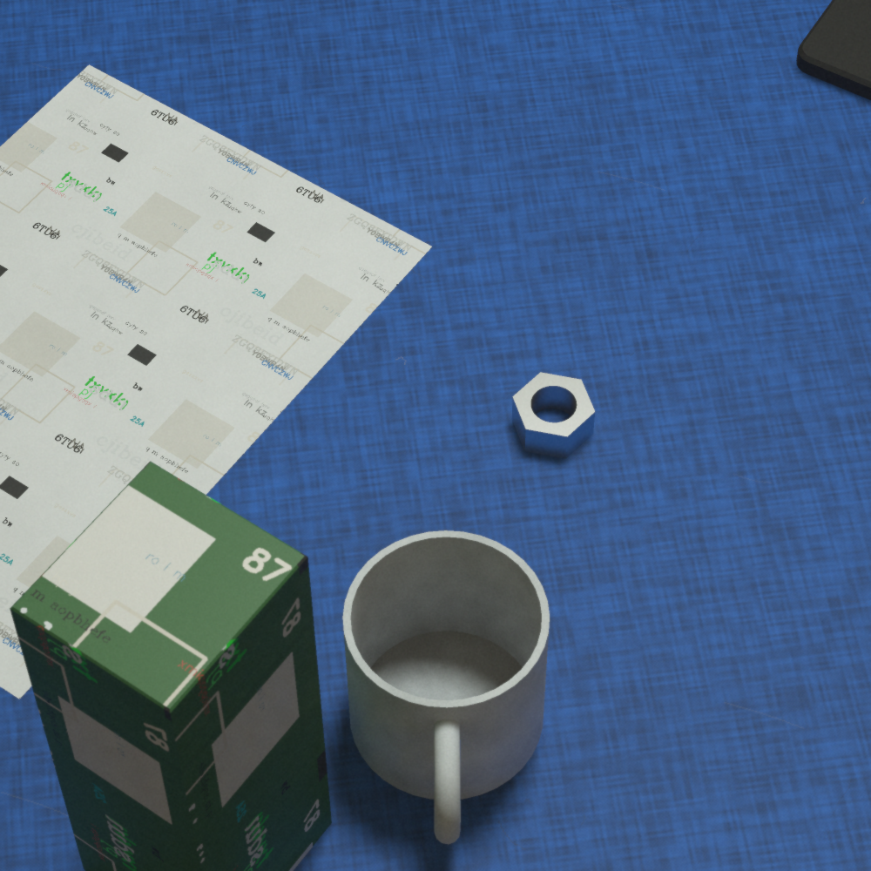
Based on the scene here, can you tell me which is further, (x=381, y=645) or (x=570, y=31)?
(x=570, y=31)

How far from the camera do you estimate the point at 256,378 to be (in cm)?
108.4

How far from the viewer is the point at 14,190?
115.2cm

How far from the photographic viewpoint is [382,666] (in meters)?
0.99

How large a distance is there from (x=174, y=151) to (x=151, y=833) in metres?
0.42

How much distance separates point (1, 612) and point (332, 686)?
14.5 cm

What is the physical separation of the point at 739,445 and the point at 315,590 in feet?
0.66

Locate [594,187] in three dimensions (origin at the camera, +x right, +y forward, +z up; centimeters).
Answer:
(7.6, 115.1, 11.9)

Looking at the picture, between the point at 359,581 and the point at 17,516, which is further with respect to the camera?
the point at 17,516

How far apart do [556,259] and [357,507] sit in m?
0.17

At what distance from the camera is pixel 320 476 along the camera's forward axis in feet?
3.45

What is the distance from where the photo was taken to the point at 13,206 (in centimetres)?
114.5

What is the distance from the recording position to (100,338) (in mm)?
1098

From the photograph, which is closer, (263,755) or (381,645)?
(263,755)

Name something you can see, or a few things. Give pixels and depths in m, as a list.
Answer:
- nut [557,398]: 1.067 m

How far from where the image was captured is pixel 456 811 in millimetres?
897

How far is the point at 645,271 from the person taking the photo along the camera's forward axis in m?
1.12

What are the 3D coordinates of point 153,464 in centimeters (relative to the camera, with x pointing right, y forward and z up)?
(-9.6, 81.7, -1.0)
